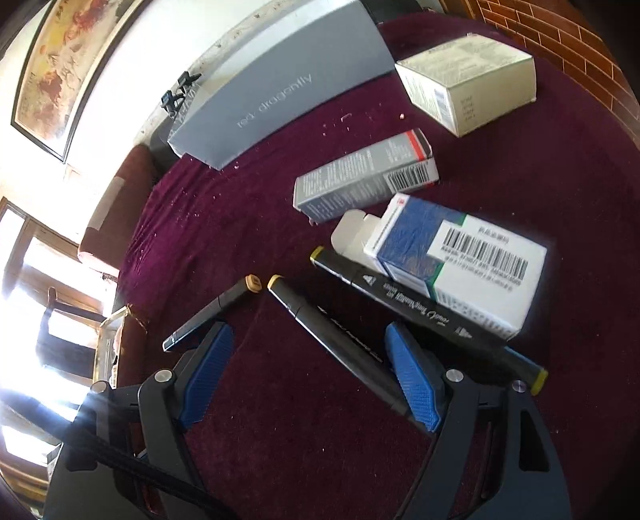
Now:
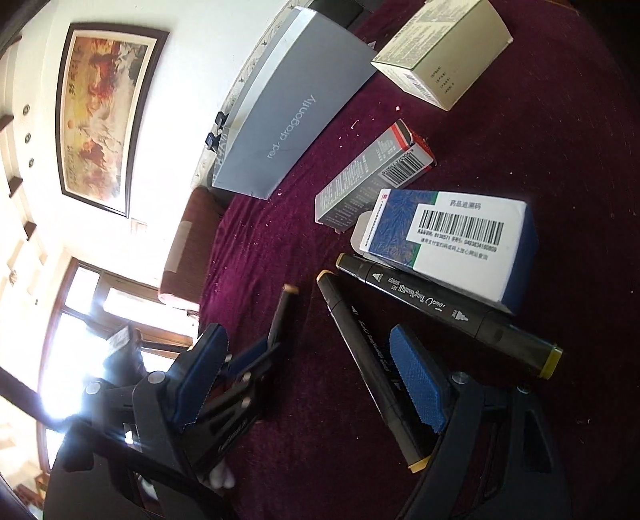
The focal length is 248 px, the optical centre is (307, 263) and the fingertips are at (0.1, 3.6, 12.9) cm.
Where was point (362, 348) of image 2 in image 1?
[341, 344]
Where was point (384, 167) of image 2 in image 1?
[392, 170]
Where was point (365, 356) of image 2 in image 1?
[348, 352]
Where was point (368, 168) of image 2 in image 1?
[373, 166]
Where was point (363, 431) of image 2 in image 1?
[328, 441]
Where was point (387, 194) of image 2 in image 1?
[404, 200]
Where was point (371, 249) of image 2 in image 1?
[381, 253]
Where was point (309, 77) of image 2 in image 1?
[310, 58]
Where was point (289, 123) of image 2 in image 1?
[274, 96]
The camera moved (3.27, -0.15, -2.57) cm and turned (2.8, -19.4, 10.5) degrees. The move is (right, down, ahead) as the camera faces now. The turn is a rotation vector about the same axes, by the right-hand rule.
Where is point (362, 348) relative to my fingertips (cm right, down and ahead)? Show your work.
In image 1: (341, 344)
Lens distortion: small
Without the rotation = (341, 344) rotated by (-2.8, 19.4, -10.5) degrees = (454, 352)
Parallax in x = 454 - 362 = 92 px
Pixels from centre = 454 - 307 = 147 px
Depth = (focal length * move right - pixels from centre * move ahead) / parallax = (248 * 3.27 - 147 * (-2.57)) / 92 = (810.96 - (-377.79)) / 92 = 1188.75 / 92 = 12.9 cm
Right of the camera ≈ 3.0 cm
Down from the camera ≈ 4.7 cm
Offset = (right, down, depth) - fingertips = (3.0, 4.7, 12.9) - (0.1, 3.6, 12.9) = (2.9, 1.1, 0.0) cm
Between the fingers? maybe
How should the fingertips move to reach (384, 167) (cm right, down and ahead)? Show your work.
In image 1: (392, 170)
Lens distortion: small
Without the rotation = (392, 170) rotated by (-2.8, 19.4, -10.5) degrees = (477, 143)
Parallax in x = 477 - 384 = 93 px
Pixels from centre = 477 - 307 = 170 px
Depth = (focal length * move right - pixels from centre * move ahead) / parallax = (248 * 3.27 - 170 * (-2.57)) / 93 = (810.96 - (-436.9)) / 93 = 1247.86 / 93 = 13.4 cm
Right of the camera ≈ 4.5 cm
Down from the camera ≈ -5.7 cm
Offset = (right, down, depth) - fingertips = (4.5, -5.7, 13.4) - (0.1, 3.6, 12.9) = (4.4, -9.3, 0.5) cm
Between the fingers? no
